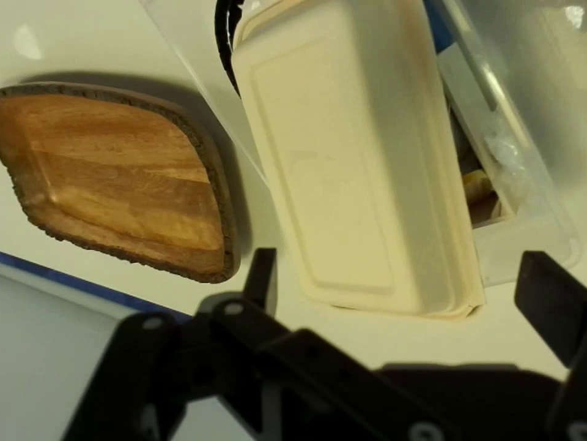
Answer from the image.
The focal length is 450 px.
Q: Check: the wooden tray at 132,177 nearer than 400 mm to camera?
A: no
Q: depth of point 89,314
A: Around 1059 mm.
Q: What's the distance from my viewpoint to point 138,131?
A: It's roughly 598 mm from the lens.
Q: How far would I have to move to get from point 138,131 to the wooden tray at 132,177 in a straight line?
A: Close to 88 mm.
